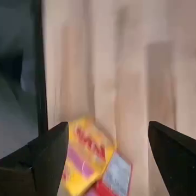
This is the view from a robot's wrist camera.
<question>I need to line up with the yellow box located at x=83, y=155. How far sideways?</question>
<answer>23mm left.</answer>
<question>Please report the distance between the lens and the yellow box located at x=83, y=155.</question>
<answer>Around 207mm.</answer>
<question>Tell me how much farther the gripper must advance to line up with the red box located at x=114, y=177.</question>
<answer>Around 82mm.</answer>
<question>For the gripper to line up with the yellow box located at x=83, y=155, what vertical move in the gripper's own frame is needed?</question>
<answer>79mm down.</answer>
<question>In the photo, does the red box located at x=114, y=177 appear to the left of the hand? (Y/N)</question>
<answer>N.</answer>
